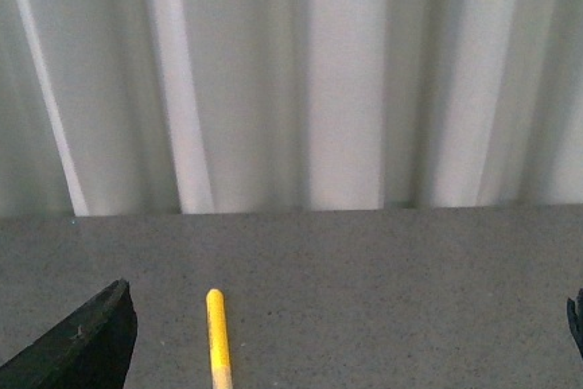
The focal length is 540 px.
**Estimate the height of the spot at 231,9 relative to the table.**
9.7in

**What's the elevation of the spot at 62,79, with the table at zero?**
7.2in

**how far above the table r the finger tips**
11.2in

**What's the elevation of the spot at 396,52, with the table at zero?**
7.6in

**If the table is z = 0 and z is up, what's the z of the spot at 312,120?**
4.6in

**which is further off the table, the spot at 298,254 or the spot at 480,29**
The spot at 480,29

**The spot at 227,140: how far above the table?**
3.8in

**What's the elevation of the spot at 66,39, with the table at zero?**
8.8in

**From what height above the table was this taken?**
13.8in

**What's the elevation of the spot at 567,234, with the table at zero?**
0.0in

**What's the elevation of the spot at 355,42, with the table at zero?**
8.3in

